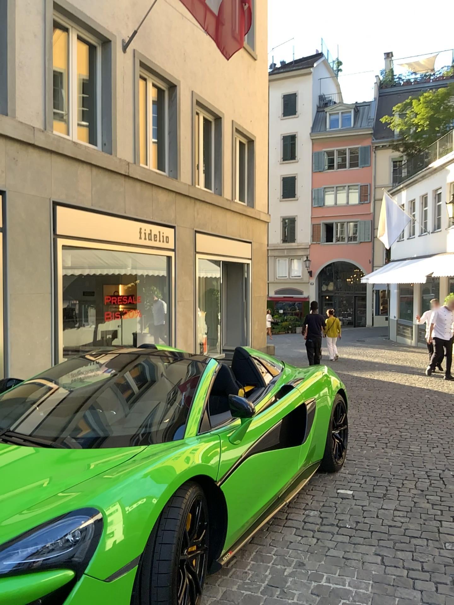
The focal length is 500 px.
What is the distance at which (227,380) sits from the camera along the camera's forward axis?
2900mm

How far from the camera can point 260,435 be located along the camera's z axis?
302cm

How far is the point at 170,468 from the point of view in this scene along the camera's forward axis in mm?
2145

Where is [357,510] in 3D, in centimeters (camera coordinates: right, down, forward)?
(91, 150, 352)

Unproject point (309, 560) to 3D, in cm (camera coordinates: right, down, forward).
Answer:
(47, 147, 281)

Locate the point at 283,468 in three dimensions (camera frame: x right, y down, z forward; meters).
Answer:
(0.38, 1.12, 3.29)

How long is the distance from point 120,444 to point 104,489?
398 millimetres

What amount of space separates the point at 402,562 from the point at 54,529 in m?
1.97

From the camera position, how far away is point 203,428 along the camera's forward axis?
266cm

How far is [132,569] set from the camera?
6.15ft

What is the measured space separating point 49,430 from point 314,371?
2407mm

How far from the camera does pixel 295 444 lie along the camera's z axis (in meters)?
3.58

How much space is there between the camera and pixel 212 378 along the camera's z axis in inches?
114

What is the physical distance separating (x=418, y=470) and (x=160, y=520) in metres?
3.16

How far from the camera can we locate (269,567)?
274cm

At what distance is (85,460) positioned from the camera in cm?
217
